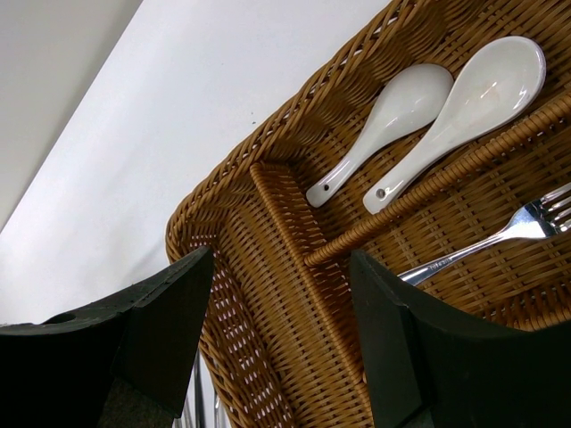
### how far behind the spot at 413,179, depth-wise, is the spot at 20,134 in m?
0.305

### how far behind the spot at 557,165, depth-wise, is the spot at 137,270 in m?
0.249

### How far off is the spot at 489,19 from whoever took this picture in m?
0.218

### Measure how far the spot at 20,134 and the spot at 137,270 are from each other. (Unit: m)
0.315

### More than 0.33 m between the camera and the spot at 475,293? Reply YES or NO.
NO

